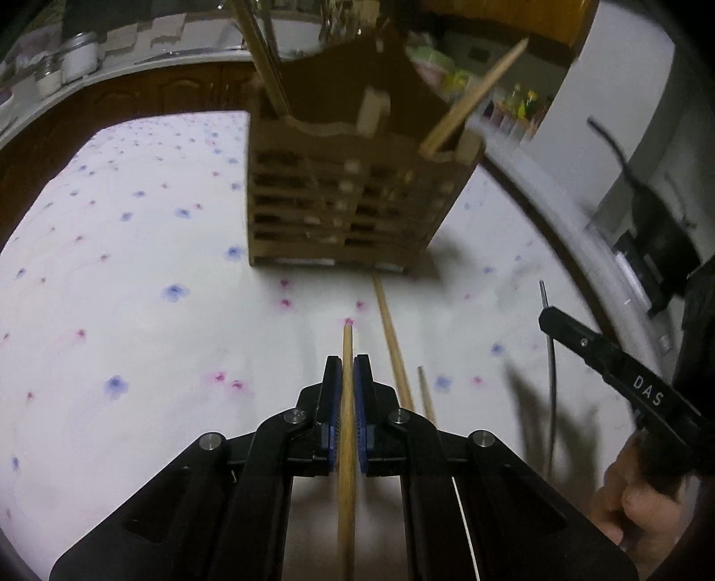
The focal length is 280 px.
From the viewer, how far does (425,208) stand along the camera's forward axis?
0.184m

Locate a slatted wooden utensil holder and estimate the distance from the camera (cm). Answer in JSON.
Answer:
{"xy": [339, 197], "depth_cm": 16.9}

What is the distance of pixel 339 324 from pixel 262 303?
0.185ft

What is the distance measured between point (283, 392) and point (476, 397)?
14.3cm

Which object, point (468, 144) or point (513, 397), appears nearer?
point (468, 144)

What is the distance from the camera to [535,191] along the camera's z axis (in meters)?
0.422

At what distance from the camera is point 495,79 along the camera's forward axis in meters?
0.133

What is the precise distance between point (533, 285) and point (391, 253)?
218 millimetres

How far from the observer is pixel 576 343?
0.124m

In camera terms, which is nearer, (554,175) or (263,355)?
(263,355)

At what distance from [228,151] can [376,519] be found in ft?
1.320

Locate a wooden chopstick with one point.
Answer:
[348,344]

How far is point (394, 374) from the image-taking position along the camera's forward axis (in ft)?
0.594

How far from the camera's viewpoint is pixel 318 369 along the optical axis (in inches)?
6.73

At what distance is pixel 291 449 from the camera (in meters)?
0.065

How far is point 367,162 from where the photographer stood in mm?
148

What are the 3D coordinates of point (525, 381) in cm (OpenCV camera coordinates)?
(16.7, 8.1, 20.4)

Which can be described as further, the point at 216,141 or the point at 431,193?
the point at 216,141

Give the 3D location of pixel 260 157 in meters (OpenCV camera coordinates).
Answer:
(-0.048, -0.076, 0.137)
